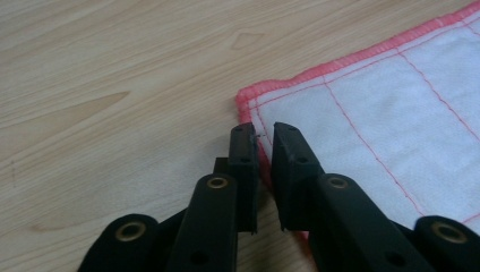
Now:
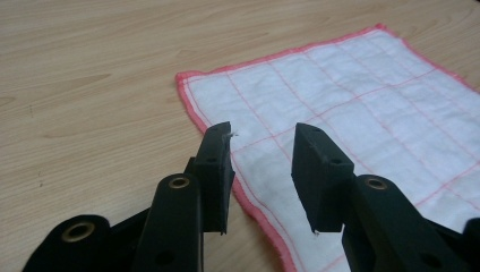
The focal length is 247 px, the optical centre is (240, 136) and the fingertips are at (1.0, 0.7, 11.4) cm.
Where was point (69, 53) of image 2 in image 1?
[68, 54]
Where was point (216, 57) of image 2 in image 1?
[301, 45]
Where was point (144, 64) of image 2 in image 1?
[181, 67]
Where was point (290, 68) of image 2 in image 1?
[445, 64]
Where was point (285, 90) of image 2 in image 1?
[445, 116]
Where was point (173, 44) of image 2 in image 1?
[226, 23]
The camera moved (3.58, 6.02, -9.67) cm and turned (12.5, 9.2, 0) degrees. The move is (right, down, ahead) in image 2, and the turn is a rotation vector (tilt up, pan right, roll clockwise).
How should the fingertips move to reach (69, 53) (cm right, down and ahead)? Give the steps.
Same point in image 1: (68, 54)
Lens distortion: small
Corrected for the turn = (68, 54) rotated by (-12.5, -9.2, 0) degrees = (12, 104)
Parallax in x = 12 - 69 = -57 px
Pixels from centre = 12 - 240 = -228 px
Depth = (focal length * move right - pixels from centre * move ahead) / parallax = (247 * 3.58 - (-228) * (-9.67)) / (-57) = (884.26 - 2204.76) / (-57) = -1320.5 / (-57) = 23.2 cm
Right of the camera = (x - centre x) * depth / focal length = (69 - 240) * 23.2 / 247 = -16.1 cm
Down from the camera = (y - centre y) * depth / focal length = (53 - 136) * 23.2 / 247 = -7.8 cm
From the fingertips = (right, down, depth) - fingertips = (-16.1, -7.8, 23.2) - (1.0, 0.7, 11.4) = (-17.1, -8.5, 11.8) cm
Between the fingers? no
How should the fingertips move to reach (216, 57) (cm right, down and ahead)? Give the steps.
Same point in image 1: (301, 45)
Lens distortion: small
Corrected for the turn = (301, 45) rotated by (-12.5, -9.2, 0) degrees = (258, 104)
Parallax in y = 104 - 57 = 47 px
Pixels from centre = 104 - 136 = -32 px
Depth = (focal length * move down - pixels from centre * move ahead) / parallax = (247 * 6.02 - (-32) * (-9.67)) / 47 = (1486.94 - 309.44) / 47 = 1177.5 / 47 = 25.1 cm
Right of the camera = (x - centre x) * depth / focal length = (216 - 240) * 25.1 / 247 = -2.4 cm
Down from the camera = (y - centre y) * depth / focal length = (57 - 136) * 25.1 / 247 = -8.0 cm
From the fingertips = (right, down, depth) - fingertips = (-2.4, -8.0, 25.1) - (1.0, 0.7, 11.4) = (-3.4, -8.7, 13.7) cm
Between the fingers? no
